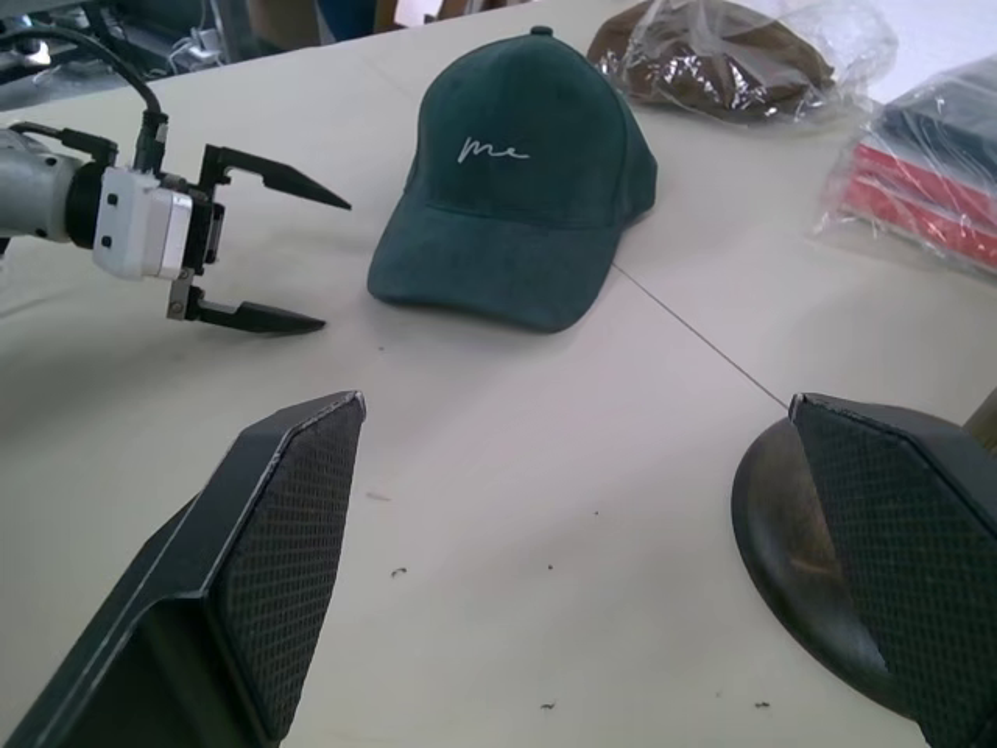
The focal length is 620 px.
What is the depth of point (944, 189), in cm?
42.3
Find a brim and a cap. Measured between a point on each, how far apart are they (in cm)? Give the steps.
Brim: pixel (531, 276), depth ≈ 39.5 cm
Cap: pixel (535, 167), depth ≈ 40.1 cm
Difference in the image plane ≈ 7.2 cm
Depth difference = 40.1 - 39.5 = 0.6 cm
Straight-line distance = √(difference in the image plane² + depth difference²) = √(7.2² + 0.6²) = 7.2 cm
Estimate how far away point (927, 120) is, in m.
0.452
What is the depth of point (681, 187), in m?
0.524
